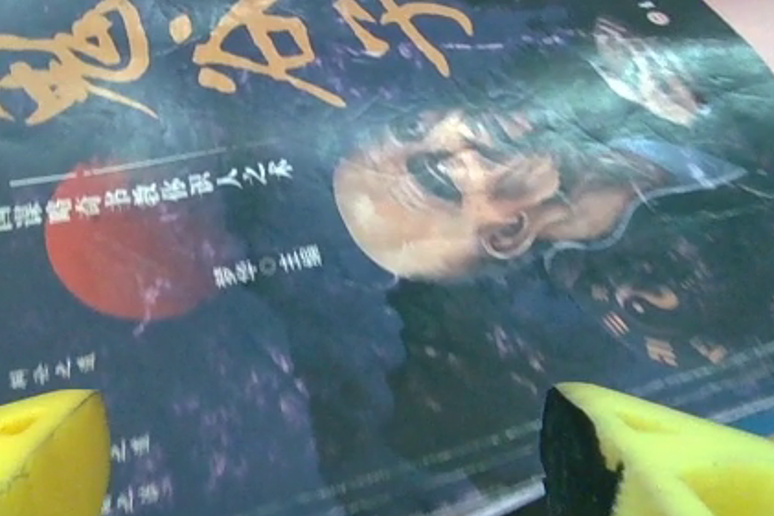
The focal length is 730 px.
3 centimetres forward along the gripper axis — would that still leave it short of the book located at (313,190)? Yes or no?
yes
